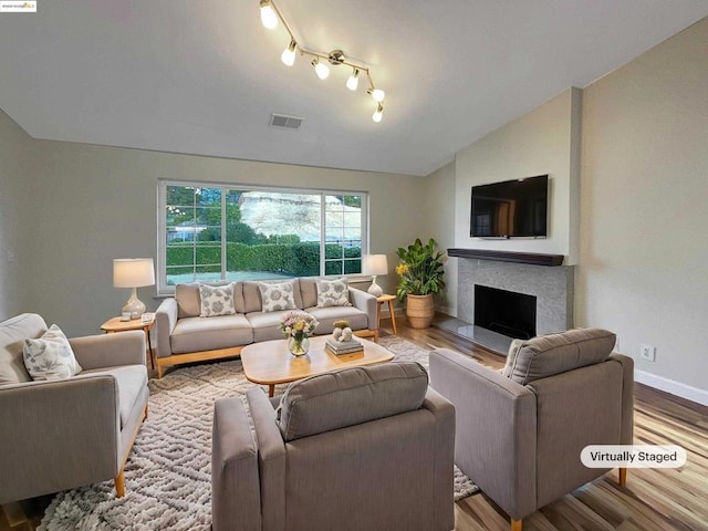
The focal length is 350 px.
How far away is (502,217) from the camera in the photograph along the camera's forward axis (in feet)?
14.2

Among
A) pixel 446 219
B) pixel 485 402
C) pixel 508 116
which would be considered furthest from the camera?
pixel 446 219

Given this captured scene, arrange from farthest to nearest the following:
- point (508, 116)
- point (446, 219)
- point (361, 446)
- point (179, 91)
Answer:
point (446, 219)
point (508, 116)
point (179, 91)
point (361, 446)

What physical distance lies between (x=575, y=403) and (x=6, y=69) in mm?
4592

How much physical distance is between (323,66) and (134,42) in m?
1.47

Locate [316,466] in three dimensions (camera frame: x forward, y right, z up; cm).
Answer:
(118, -12, -68)

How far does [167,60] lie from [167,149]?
1.50 m

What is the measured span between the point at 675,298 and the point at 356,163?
3945mm

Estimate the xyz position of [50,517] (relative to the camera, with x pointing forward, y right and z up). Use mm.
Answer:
(1691, -1466, -1215)

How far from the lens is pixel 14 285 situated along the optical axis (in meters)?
3.47

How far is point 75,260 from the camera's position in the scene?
3971mm

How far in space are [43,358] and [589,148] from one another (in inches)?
190

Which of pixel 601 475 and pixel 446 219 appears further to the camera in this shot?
pixel 446 219

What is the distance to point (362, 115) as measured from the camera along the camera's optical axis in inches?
159

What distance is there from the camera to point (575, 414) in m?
1.63

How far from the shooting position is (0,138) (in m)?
3.19

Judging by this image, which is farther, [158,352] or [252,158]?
[252,158]

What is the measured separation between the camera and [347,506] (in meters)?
1.25

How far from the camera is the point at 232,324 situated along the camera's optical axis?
3717mm

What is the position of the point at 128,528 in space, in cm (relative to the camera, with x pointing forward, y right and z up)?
(164, -105, -123)

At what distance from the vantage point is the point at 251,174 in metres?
4.77

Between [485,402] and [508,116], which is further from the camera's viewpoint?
[508,116]

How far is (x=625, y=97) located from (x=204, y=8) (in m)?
3.73
